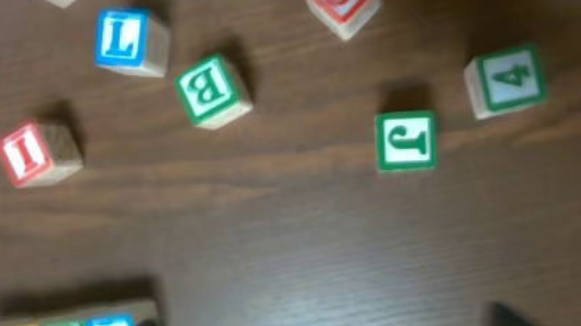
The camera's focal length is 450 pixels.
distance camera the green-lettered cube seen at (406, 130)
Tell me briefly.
It's roughly 9.3 in from the lens.
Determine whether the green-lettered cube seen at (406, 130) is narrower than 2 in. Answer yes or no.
yes
